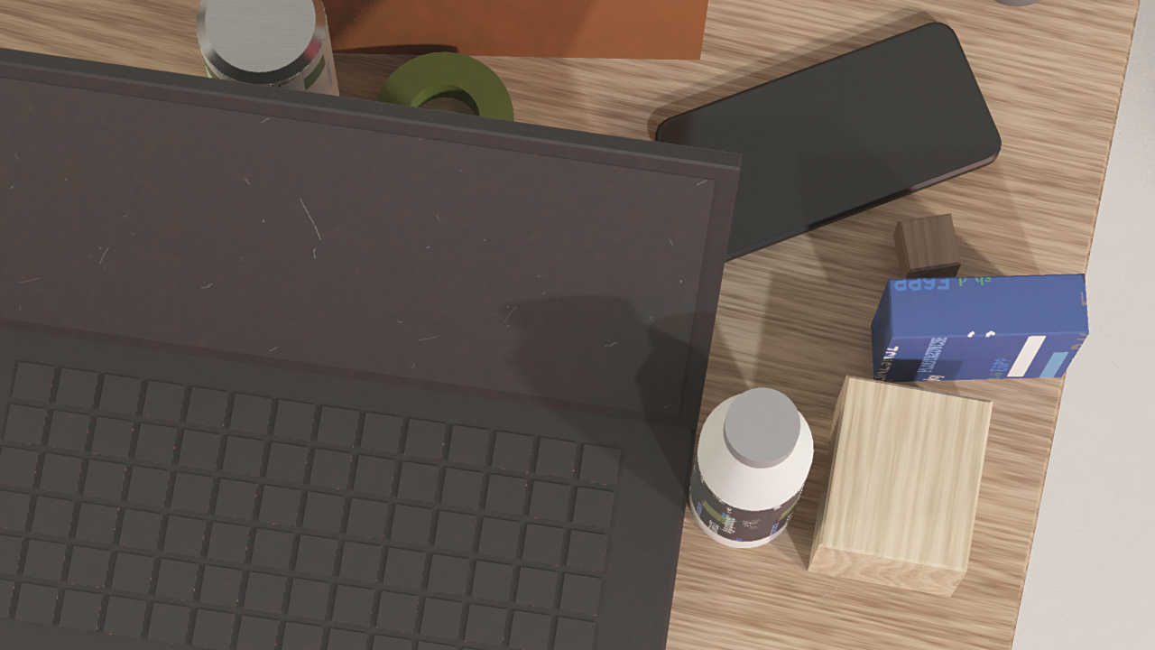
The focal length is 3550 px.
**Quick one: depth of the phone (m)? Leave out the unit.**
1.6

**Could you tell me whether the block at (x=927, y=247) would fit into a gap 0.05m wide? Yes or no?**
Yes

**Guess how far the bottle is from the lens. In m, please. Leave out the unit.**
1.4

